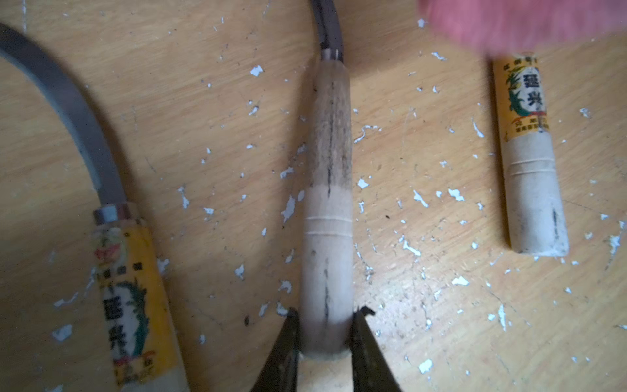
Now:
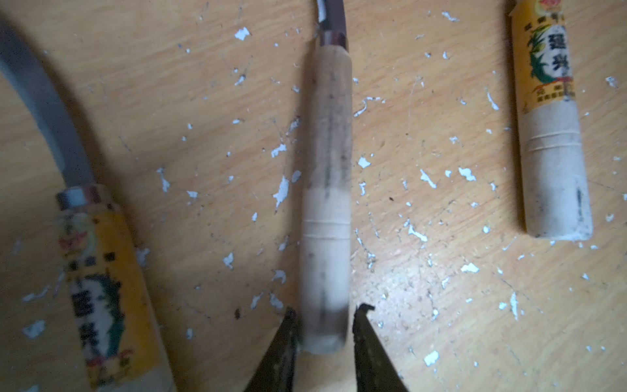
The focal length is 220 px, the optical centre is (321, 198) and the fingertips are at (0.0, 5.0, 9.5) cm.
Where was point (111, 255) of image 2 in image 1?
[138, 265]
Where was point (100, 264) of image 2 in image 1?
[130, 273]
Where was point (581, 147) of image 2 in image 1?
[556, 172]
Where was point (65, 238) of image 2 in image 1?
[101, 250]
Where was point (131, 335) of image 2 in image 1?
[154, 337]
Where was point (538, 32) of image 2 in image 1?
[515, 72]
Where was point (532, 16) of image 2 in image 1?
[509, 58]
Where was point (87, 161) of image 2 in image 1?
[120, 181]
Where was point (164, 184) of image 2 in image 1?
[184, 201]
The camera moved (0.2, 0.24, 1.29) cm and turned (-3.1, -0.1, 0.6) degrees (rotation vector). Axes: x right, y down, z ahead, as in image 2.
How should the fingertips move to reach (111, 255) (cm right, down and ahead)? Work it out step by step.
In image 1: (138, 265)
Lens distortion: small
With the camera's turn undone = (138, 265) rotated by (3.1, 0.1, -0.6) degrees = (142, 254)
Disparity in x = 142 - 111 = 31 px
Pixels from centre = 142 - 321 = -179 px
Depth = (focal length * move right - pixels from centre * move ahead) / disparity = (220 * 0.2 - (-179) * 1.29) / 31 = (44 - (-230.91)) / 31 = 274.91 / 31 = 8.9 cm
Right of the camera = (x - centre x) * depth / focal length = (111 - 321) * 8.9 / 220 = -8.5 cm
Down from the camera = (y - centre y) * depth / focal length = (255 - 198) * 8.9 / 220 = 2.3 cm
Offset = (right, down, depth) - fingertips = (-8.5, 2.3, 8.9) - (0.0, 5.0, 9.5) = (-8.5, -2.7, -0.6) cm
Between the fingers? no
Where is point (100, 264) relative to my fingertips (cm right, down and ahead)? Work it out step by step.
In image 1: (130, 273)
Lens distortion: small
With the camera's turn undone = (130, 273) rotated by (3.1, 0.1, -0.6) degrees = (135, 262)
Disparity in x = 135 - 100 = 35 px
Pixels from centre = 135 - 321 = -186 px
Depth = (focal length * move right - pixels from centre * move ahead) / disparity = (220 * 0.2 - (-186) * 1.29) / 35 = (44 - (-239.94)) / 35 = 283.94 / 35 = 8.1 cm
Right of the camera = (x - centre x) * depth / focal length = (100 - 321) * 8.1 / 220 = -8.1 cm
Down from the camera = (y - centre y) * depth / focal length = (264 - 198) * 8.1 / 220 = 2.4 cm
Offset = (right, down, depth) - fingertips = (-8.1, 2.4, 8.1) - (0.0, 5.0, 9.5) = (-8.1, -2.6, -1.4) cm
Between the fingers? no
